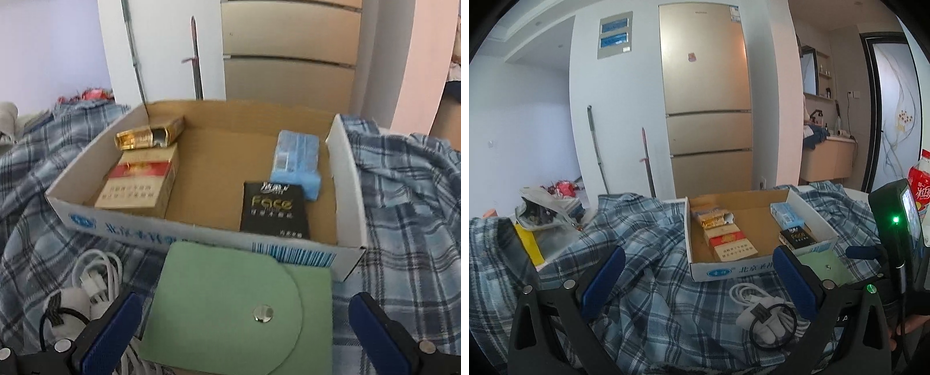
### Estimate the distance between the camera and the green pouch @ (240, 315).
A. 257 mm
B. 168 mm
C. 110 mm
D. 72 mm
C

### Estimate the distance between the camera and the spot at pixel (383, 110).
A. 1066 mm
B. 174 mm
C. 319 mm
D. 583 mm
A

### Estimate the distance between the camera and the box @ (203, 230).
A. 285 mm
B. 138 mm
B

### Estimate the distance between the camera and the spot at pixel (425, 222).
A. 316 mm
B. 99 mm
C. 177 mm
C

### Estimate the distance between the camera and the spot at pixel (394, 209).
A. 107 mm
B. 192 mm
C. 346 mm
D. 621 mm
B

### Estimate the distance between the camera and the spot at pixel (420, 126).
A. 1622 mm
B. 933 mm
C. 2819 mm
D. 536 mm
B

### What's the distance from my viewpoint to the spot at pixel (58, 276)?
A. 103 mm
B. 155 mm
B

### From this vantage point, how far off is the spot at pixel (289, 278)?
A. 253 mm
B. 1023 mm
C. 509 mm
D. 126 mm
D

